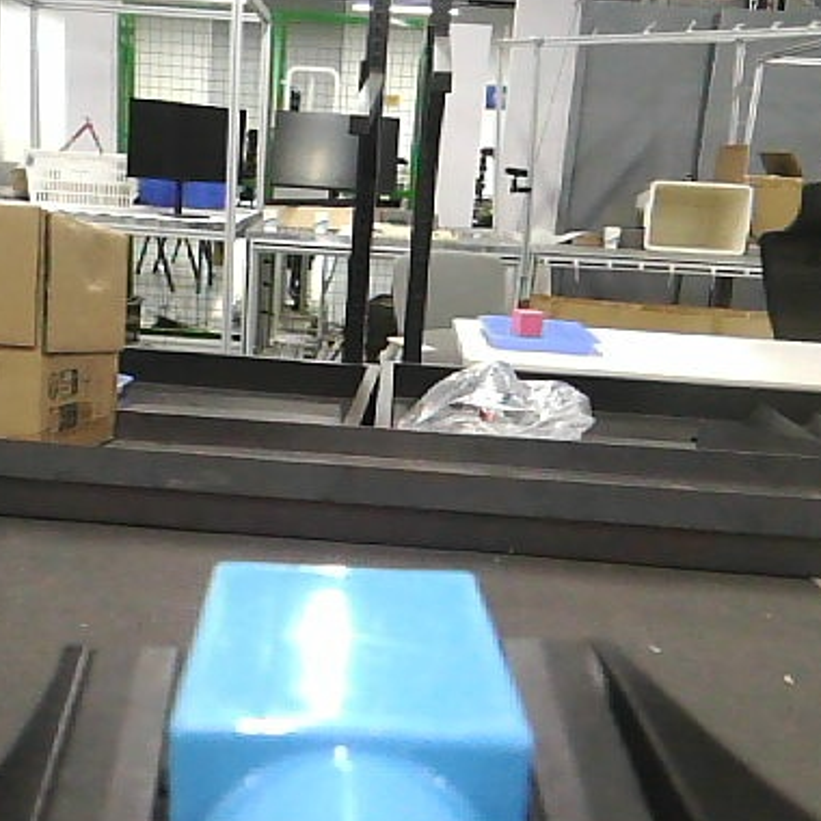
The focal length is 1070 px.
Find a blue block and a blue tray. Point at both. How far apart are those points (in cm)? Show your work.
Blue block: pixel (351, 757), depth ≈ 8.3 cm
Blue tray: pixel (567, 338), depth ≈ 236.9 cm
Offset in the image plane ≈ 56.8 cm
Depth offset = 236.9 − 8.3 = 228.6 cm
Total distance = √(offset in the image plane² + depth offset²) = √(56.8² + 228.6²) = 235.6 cm
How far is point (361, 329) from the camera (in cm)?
205.0
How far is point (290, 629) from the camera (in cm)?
9.8
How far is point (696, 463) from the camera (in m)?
1.238
